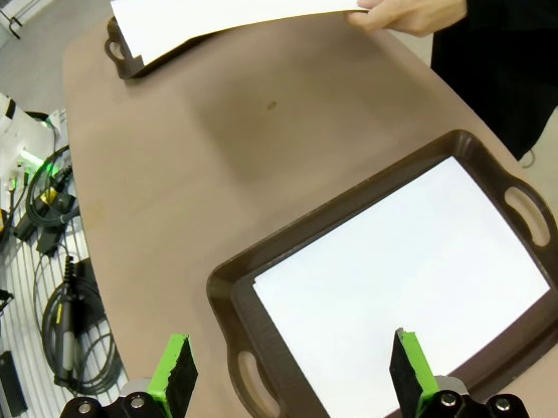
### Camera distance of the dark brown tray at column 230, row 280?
Approx. 42.8 centimetres.

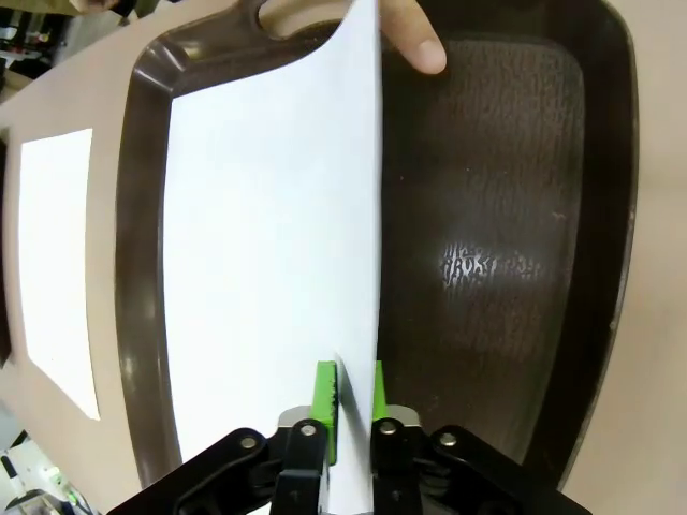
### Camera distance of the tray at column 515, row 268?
Approx. 15.5 centimetres.

